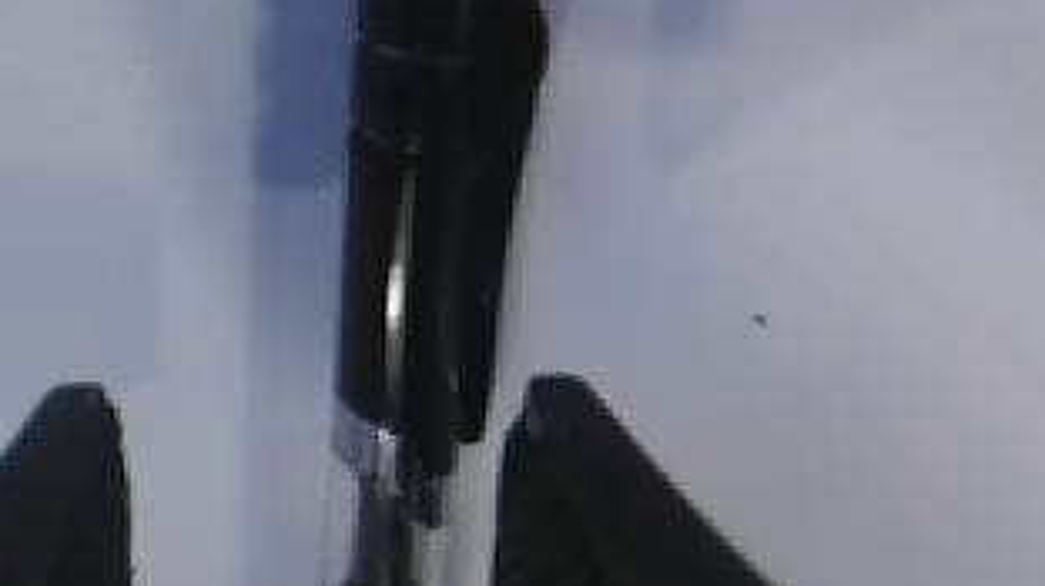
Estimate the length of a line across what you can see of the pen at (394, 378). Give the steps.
Actual span: about 1.3 cm
Opposite edges: (335, 375), (485, 385)
Apparent span = sqrt((485 - 335)^2 + (385 - 375)^2) = 150 px
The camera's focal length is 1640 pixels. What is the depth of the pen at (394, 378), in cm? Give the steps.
Distance = focal length * actual span / apparent span = 1640 * 1.3 / 150 = 14.2 cm
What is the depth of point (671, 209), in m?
0.15
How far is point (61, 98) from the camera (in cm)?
14.2
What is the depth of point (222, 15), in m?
0.14
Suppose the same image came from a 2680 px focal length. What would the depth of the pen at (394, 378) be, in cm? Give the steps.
Distance = focal length * actual span / apparent span = 2680 * 1.3 / 150 = 23.2 cm
